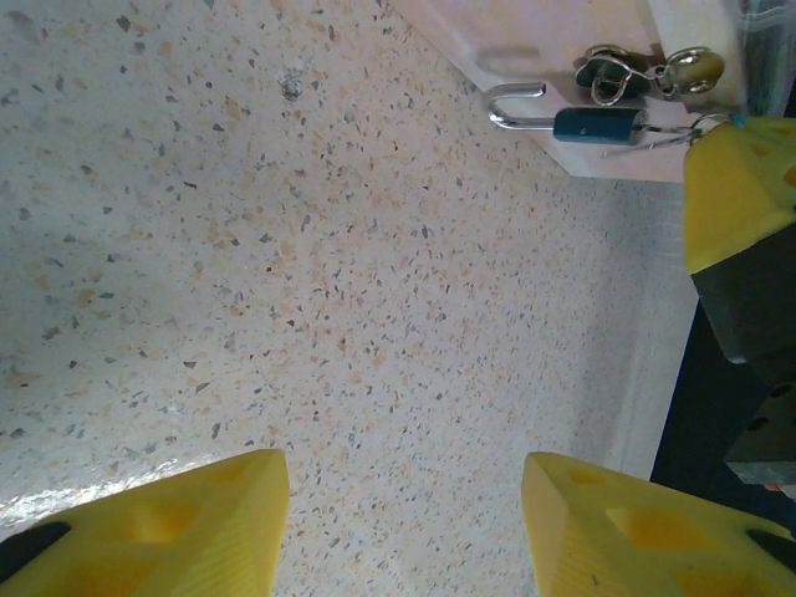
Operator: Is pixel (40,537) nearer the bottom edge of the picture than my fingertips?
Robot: Yes.
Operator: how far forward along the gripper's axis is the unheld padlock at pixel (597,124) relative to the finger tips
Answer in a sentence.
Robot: Counting only the direction the gripper points, the unheld padlock at pixel (597,124) is ahead of the jaw tips by 96mm.
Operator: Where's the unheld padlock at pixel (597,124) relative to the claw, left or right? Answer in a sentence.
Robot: To line up with the unheld padlock at pixel (597,124), the gripper must shift right.
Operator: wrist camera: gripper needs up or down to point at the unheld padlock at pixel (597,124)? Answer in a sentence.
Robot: In my own camera frame, to point at the unheld padlock at pixel (597,124) I have to go up.
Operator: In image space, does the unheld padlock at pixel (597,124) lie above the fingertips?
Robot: Yes.
